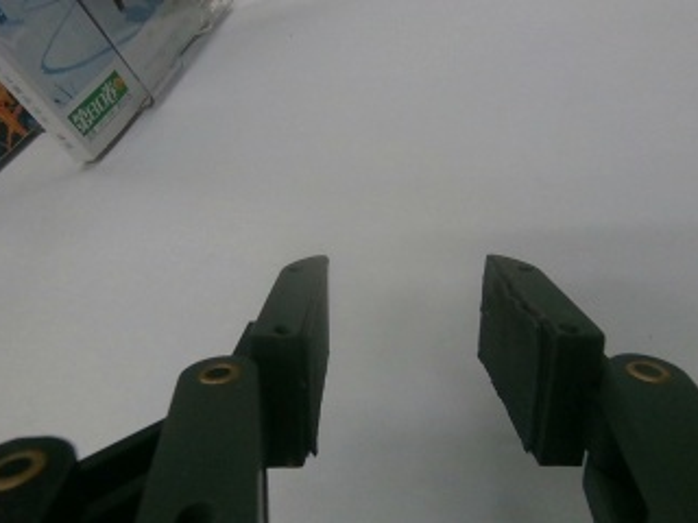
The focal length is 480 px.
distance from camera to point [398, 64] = 24.3cm.
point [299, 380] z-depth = 7.4cm.
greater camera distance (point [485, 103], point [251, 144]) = Point [251, 144].
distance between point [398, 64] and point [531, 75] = 7.2cm.
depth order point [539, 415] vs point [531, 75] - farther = Point [531, 75].
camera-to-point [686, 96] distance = 16.2cm.
